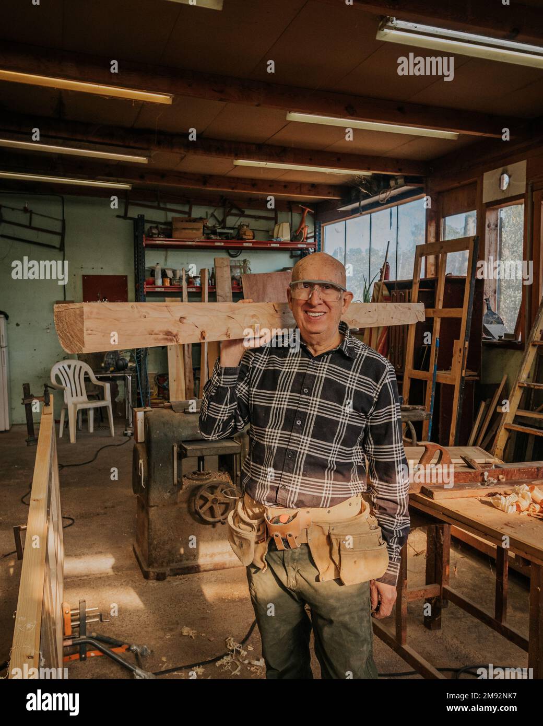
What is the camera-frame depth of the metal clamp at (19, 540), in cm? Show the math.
Opposite edges: (19, 525), (19, 560)
Real size parallel to the image plane ≈ 17.9 cm
Size in the image = 560 - 525 = 35 px
Focal length ≈ 540 px
Distance = focal length * real size / size in the image = 540 * 17.9 / 35 = 276.2 cm
